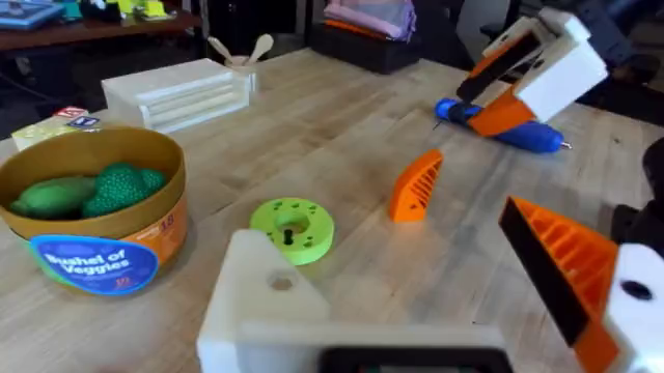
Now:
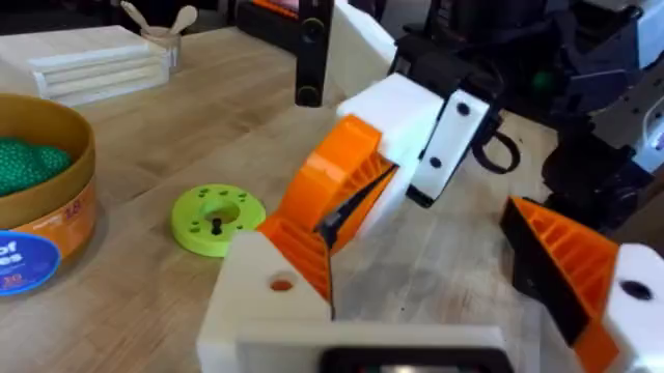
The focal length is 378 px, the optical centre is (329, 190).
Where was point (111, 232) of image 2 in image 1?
[199, 242]
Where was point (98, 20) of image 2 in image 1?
[192, 53]
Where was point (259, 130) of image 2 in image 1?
[330, 144]
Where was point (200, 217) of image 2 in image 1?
[274, 228]
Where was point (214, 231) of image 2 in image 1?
[286, 241]
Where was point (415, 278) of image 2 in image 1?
[488, 291]
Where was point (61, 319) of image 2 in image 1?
[159, 317]
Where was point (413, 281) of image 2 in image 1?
[486, 294]
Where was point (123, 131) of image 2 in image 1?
[210, 151]
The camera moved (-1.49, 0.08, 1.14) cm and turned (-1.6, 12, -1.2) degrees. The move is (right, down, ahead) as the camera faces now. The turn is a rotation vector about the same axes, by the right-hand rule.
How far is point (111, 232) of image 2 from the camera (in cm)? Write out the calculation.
In image 1: (199, 242)
Lens distortion: small
With the camera's turn undone = (199, 242) rotated by (1.6, -12, 1.2) degrees = (102, 232)
Shift in x = 102 − 111 = -9 px, too small to triangulate
Depth by eye ≈ 35.7 cm
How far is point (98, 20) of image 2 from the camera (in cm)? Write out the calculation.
In image 1: (192, 53)
Lens distortion: small
With the camera's turn undone = (192, 53) rotated by (1.6, -12, 1.2) degrees = (95, 21)
Shift in x = 95 − 98 = -3 px, too small to triangulate
Depth by eye ≈ 282.1 cm
